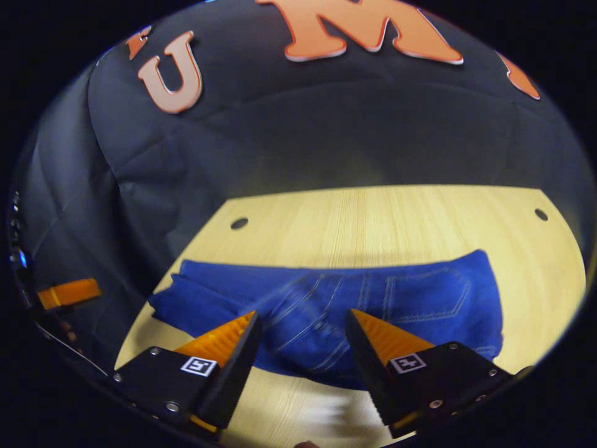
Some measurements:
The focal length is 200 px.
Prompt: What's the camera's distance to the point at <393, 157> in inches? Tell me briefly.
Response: The distance from the camera to the point at <393, 157> is 12.7 in.

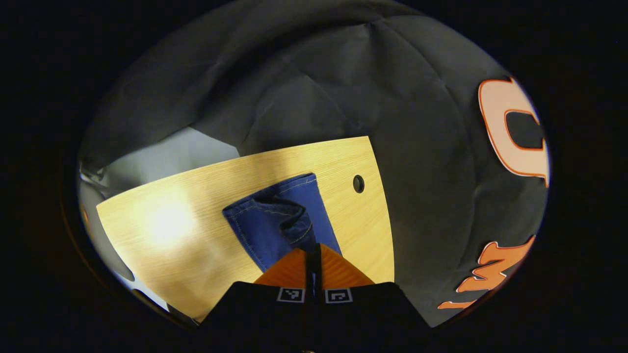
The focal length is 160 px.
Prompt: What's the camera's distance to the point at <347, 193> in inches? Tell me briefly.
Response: The distance from the camera to the point at <347, 193> is 17.7 in.

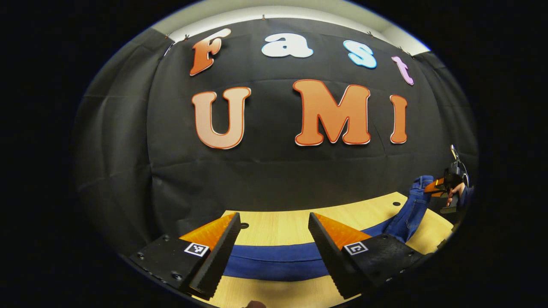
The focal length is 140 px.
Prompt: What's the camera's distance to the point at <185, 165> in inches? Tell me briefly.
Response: The distance from the camera to the point at <185, 165> is 23.2 in.

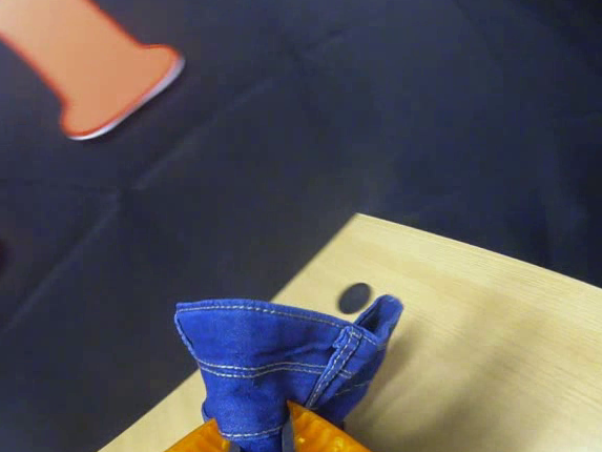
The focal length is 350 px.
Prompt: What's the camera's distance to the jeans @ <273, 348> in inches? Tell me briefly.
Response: The distance from the camera to the jeans @ <273, 348> is 4.5 in.

